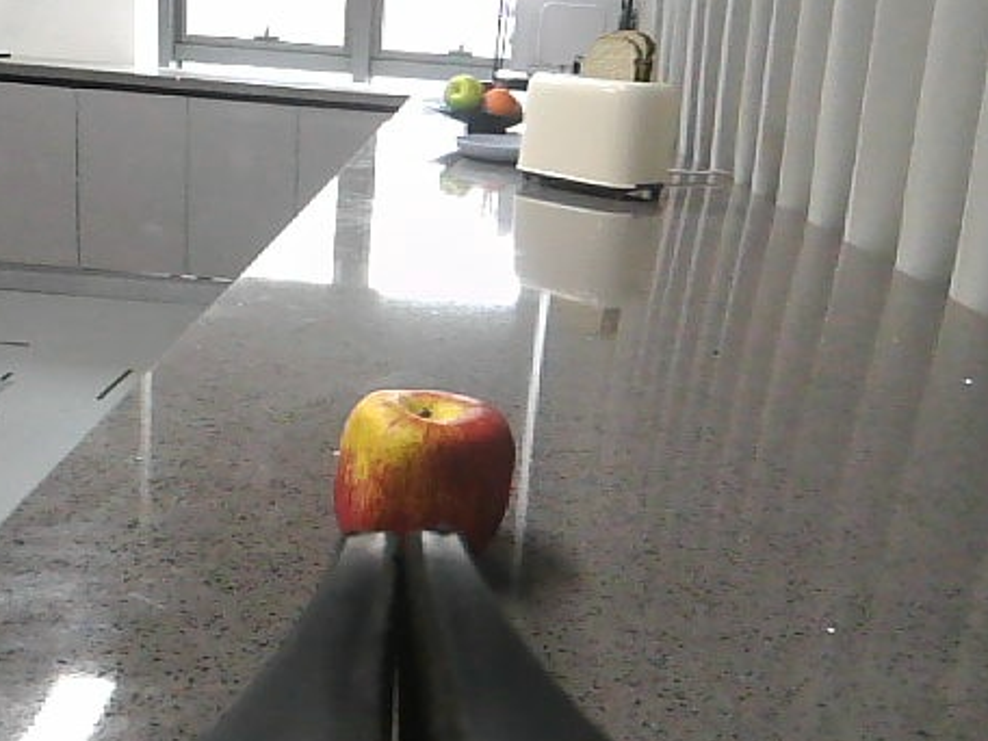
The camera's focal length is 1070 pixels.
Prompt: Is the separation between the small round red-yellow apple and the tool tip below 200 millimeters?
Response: no

